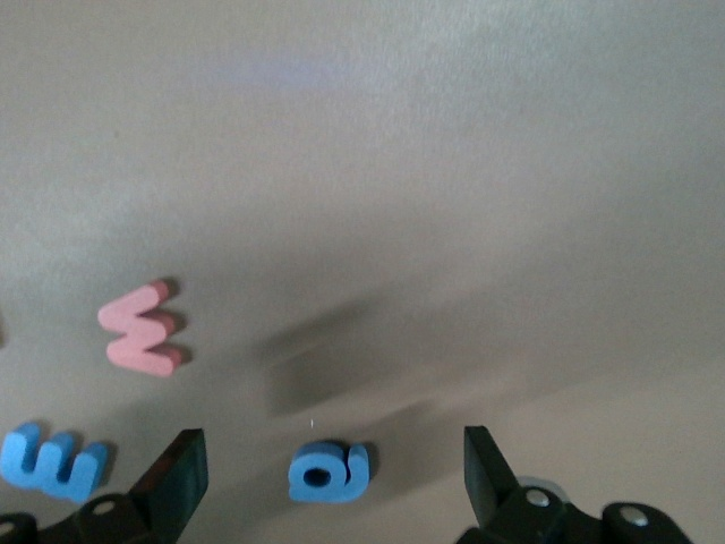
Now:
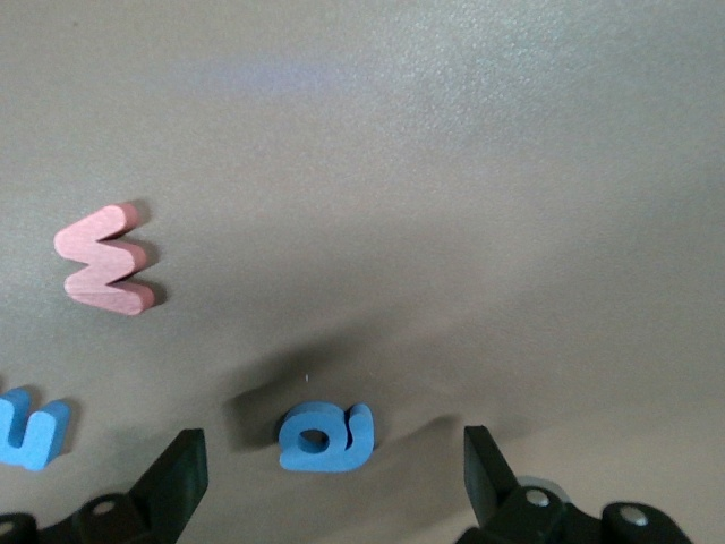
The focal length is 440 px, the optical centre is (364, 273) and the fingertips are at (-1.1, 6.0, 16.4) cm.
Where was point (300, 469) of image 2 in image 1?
[307, 500]
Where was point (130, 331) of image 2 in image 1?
[162, 388]
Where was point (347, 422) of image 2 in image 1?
[346, 461]
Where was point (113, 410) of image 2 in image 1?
[143, 450]
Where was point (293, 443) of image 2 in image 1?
[300, 480]
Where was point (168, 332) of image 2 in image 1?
[193, 386]
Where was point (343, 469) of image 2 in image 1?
[344, 500]
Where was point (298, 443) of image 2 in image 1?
[304, 479]
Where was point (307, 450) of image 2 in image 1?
[312, 484]
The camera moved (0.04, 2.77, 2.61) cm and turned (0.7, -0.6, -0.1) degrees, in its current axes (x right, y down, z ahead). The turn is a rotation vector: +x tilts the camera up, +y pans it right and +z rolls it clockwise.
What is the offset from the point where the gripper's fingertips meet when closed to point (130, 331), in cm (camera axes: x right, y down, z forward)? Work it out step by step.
Match in image 1: (162, 388)
Lens distortion: small
With the camera's turn undone = (162, 388) rotated by (-0.7, 0.6, 0.1) degrees = (167, 393)
Shift in y = 393 - 331 = 62 px
Pixels from centre = 393 - 273 = 120 px
Depth = (focal length * move down - pixels from centre * move ahead) / shift = (440 * 2.77 - 120 * 2.61) / 62 = (1218.8 - 313.2) / 62 = 905.6 / 62 = 14.6 cm
Right of the camera = (x - centre x) * depth / focal length = (130 - 364) * 14.6 / 440 = -7.8 cm
Down from the camera = (y - centre y) * depth / focal length = (331 - 273) * 14.6 / 440 = 1.9 cm
From the fingertips = (right, down, depth) - fingertips = (-7.8, 1.9, 14.6) - (-1.1, 6.0, 16.4) = (-6.7, -4.1, -1.8) cm
Would closing now pinch that exact spot? no
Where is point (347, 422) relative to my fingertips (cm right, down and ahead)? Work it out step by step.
Match in image 1: (346, 461)
Lens distortion: small
With the camera's turn undone = (346, 461) rotated by (-0.7, 0.6, 0.1) degrees = (350, 467)
Shift in y = 467 - 422 = 45 px
Pixels from centre = 467 - 273 = 194 px
Depth = (focal length * move down - pixels from centre * move ahead) / shift = (440 * 2.77 - 194 * 2.61) / 45 = (1218.8 - 506.34) / 45 = 712.46 / 45 = 15.8 cm
Right of the camera = (x - centre x) * depth / focal length = (347 - 364) * 15.8 / 440 = -0.6 cm
Down from the camera = (y - centre y) * depth / focal length = (422 - 273) * 15.8 / 440 = 5.4 cm
From the fingertips = (right, down, depth) - fingertips = (-0.6, 5.4, 15.8) - (-1.1, 6.0, 16.4) = (0.5, -0.6, -0.6) cm
Would closing now pinch that exact spot? yes
